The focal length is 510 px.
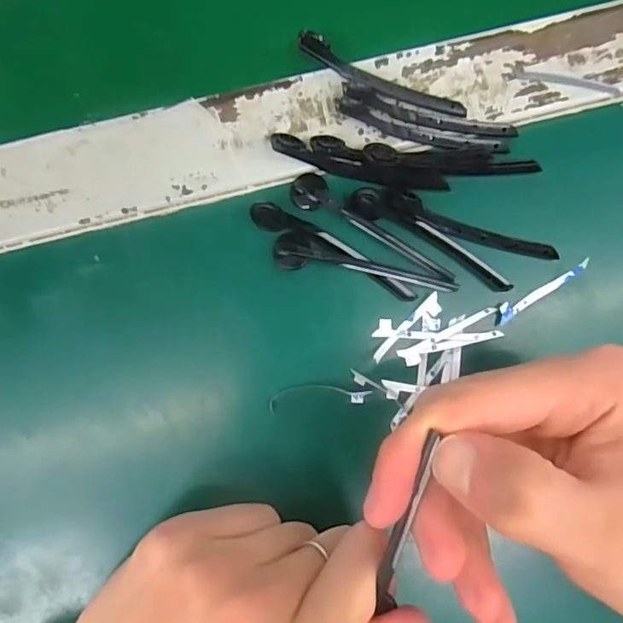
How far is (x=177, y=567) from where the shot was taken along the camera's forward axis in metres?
0.16

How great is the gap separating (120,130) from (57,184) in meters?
0.03

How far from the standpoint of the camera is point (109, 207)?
202 millimetres

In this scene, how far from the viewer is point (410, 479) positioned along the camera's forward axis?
14.6 centimetres

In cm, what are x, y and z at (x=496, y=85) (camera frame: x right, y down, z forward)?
(7.7, -9.4, 21.3)

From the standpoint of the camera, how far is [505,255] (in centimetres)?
21.1

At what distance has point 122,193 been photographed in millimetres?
203

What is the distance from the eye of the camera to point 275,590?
0.519 ft

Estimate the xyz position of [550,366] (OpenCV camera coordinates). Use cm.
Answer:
(7.1, 1.6, 15.2)

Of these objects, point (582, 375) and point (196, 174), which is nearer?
point (582, 375)

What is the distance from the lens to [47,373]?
0.21m

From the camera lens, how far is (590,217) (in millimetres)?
218

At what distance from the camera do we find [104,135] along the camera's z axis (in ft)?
0.67

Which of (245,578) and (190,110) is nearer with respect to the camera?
(245,578)

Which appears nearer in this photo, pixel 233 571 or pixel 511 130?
pixel 233 571

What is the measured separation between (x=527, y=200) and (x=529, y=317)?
0.159 ft

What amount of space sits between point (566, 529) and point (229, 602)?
0.10 meters

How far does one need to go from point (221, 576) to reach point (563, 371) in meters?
0.12

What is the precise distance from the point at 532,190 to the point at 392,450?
0.13m

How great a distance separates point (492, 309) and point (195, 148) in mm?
136

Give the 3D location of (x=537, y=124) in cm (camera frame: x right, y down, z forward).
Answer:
(9.4, -7.8, 21.3)
